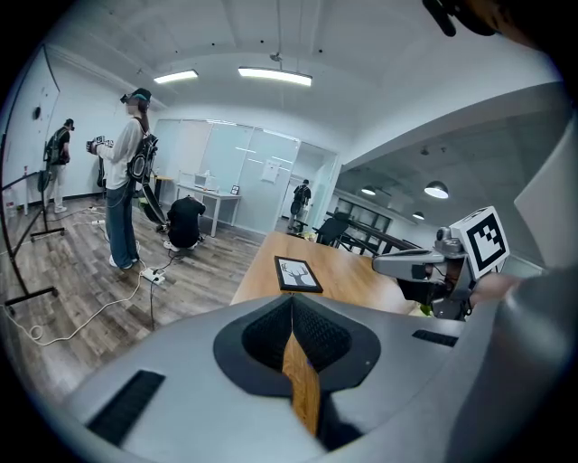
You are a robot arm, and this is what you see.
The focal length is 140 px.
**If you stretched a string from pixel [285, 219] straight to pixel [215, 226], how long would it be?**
Around 265 cm.

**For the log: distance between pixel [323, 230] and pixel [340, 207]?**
Around 313 cm.

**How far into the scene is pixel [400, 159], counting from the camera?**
Around 285 cm.

